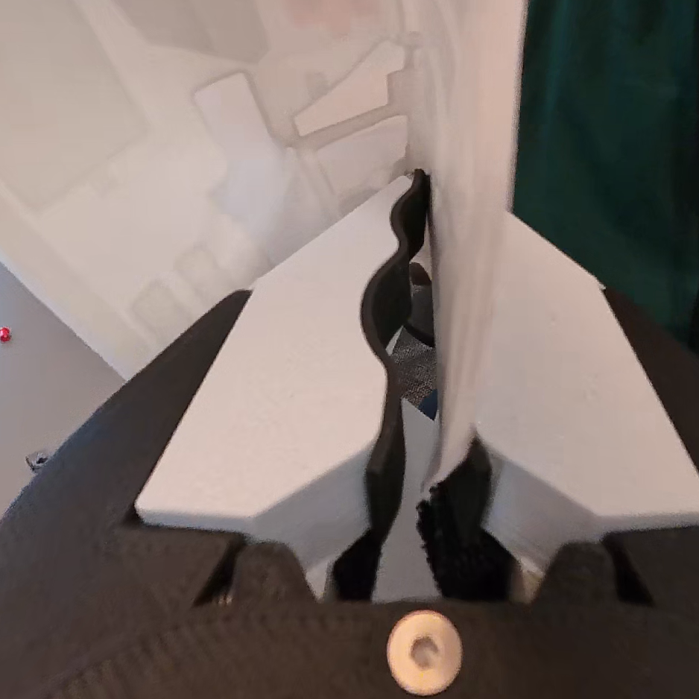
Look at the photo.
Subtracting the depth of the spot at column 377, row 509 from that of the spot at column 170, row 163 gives 3.0 centimeters.
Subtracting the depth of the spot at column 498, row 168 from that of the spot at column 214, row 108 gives 5.0 centimeters.
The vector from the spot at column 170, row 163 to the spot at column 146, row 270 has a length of 2.1 centimeters.
